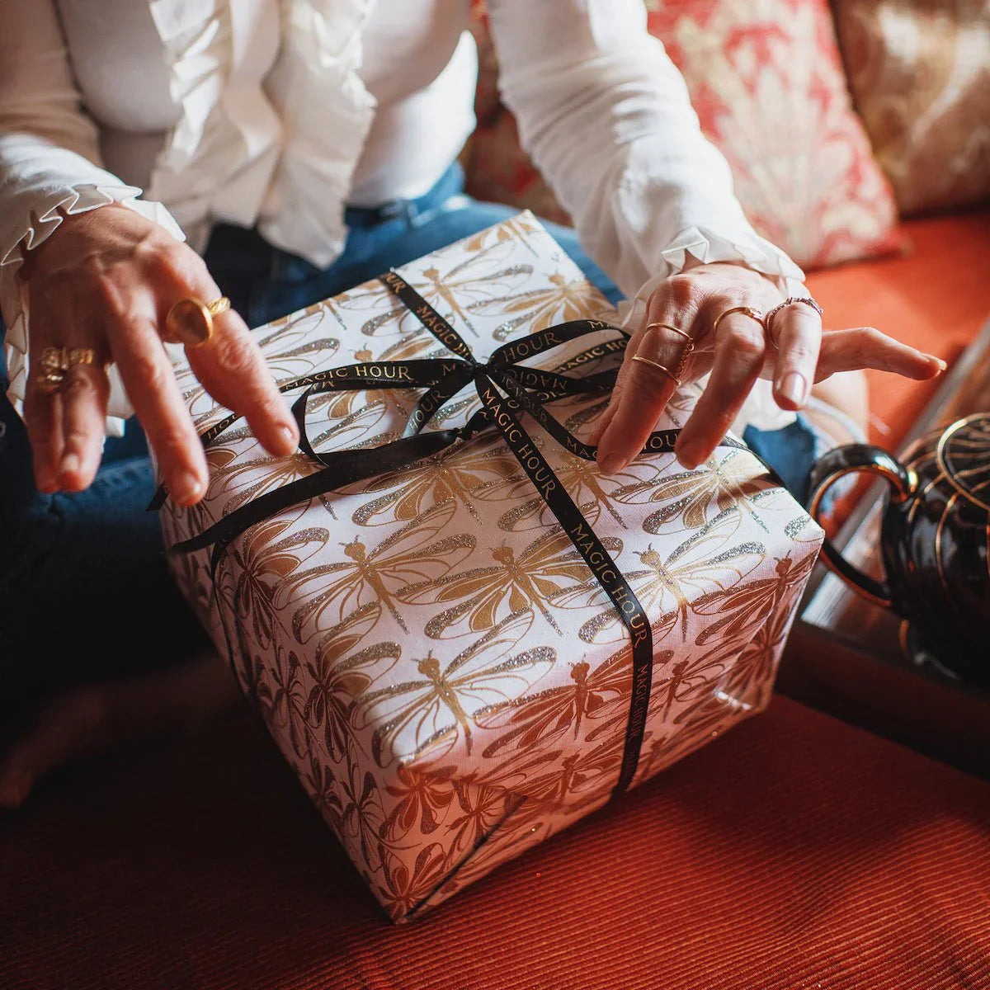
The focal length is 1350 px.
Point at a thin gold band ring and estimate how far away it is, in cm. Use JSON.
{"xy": [782, 306], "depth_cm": 60.3}
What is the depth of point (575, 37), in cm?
73.9
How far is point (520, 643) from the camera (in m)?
0.55
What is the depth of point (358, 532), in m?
0.59
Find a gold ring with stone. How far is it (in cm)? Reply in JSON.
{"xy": [193, 320], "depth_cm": 56.6}
